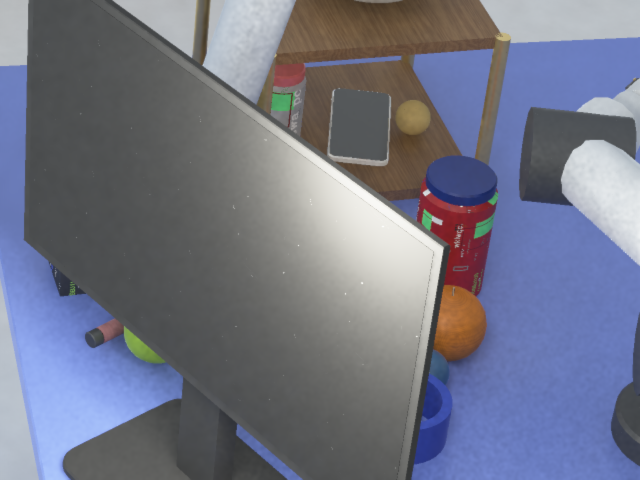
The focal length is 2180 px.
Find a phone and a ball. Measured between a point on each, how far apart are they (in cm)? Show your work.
Phone: pixel (359, 127), depth ≈ 264.5 cm
Ball: pixel (413, 117), depth ≈ 262.9 cm
Gap in the image plane ≈ 6.6 cm
Depth gap = 264.5 - 262.9 = 1.6 cm
Straight-line distance = √(gap in the image plane² + depth gap²) = √(6.6² + 1.6²) = 6.8 cm
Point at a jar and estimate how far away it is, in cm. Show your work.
Location: (460, 215)
Opposite edges: (417, 216), (491, 229)
Size in the image = √((491 - 417)² + (229 - 216)²) = 75 px
Physical size ≈ 8.2 cm
Depth = focal length · physical size / size in the image = 2180 · 8.2 / 75 = 238.3 cm
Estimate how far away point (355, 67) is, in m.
2.767
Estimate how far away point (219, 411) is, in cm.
206.2
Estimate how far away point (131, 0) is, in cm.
442.5
